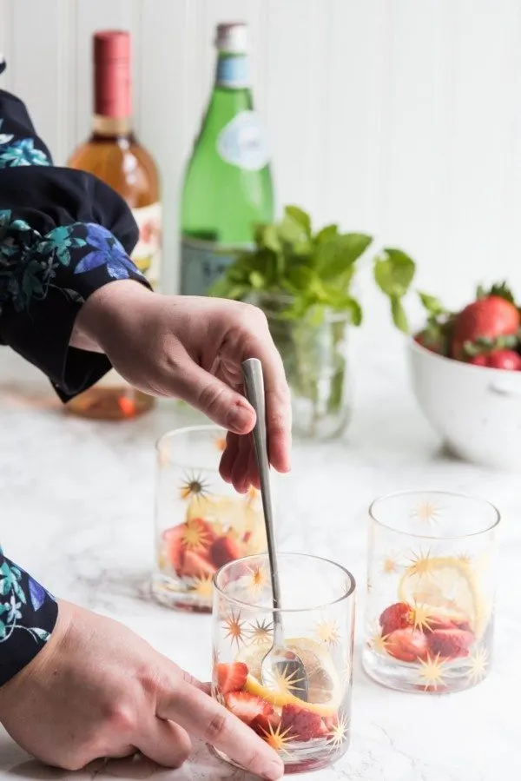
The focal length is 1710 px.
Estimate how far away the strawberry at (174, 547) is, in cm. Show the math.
Endpoints: (181, 523), (179, 577)
Physical size: about 3.3 cm
Size in pixels = sqrt((181 - 179)^2 + (577 - 523)^2) = 54 px
Distance from the camera = focal length * physical size / size in pixels = 1710 * 3.3 / 54 = 104.5 cm
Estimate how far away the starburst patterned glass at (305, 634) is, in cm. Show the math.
Endpoints: (290, 553), (286, 772)
Physical size: about 11.7 cm
Size in pixels = sqrt((290 - 286)^2 + (772 - 553)^2) = 219 px
Distance from the camera = focal length * physical size / size in pixels = 1710 * 11.7 / 219 = 91.4 cm
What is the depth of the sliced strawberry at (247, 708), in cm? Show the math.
Endpoints: (232, 693), (269, 718)
Physical size: about 2.4 cm
Size in pixels = sqrt((269 - 232)^2 + (718 - 693)^2) = 45 px
Distance from the camera = focal length * physical size / size in pixels = 1710 * 2.4 / 45 = 91.2 cm
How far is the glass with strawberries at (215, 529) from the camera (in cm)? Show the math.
Endpoints: (211, 425), (205, 612)
Physical size: about 11.8 cm
Size in pixels = sqrt((211 - 205)^2 + (612 - 425)^2) = 187 px
Distance from the camera = focal length * physical size / size in pixels = 1710 * 11.8 / 187 = 107.9 cm
